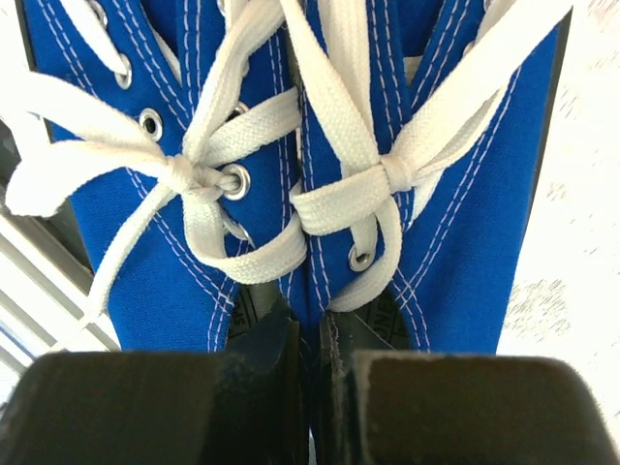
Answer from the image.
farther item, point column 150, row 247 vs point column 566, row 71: Point column 566, row 71.
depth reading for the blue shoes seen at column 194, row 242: 98 mm.
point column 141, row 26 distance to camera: 96 mm.
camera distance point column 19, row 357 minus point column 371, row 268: 160 mm.
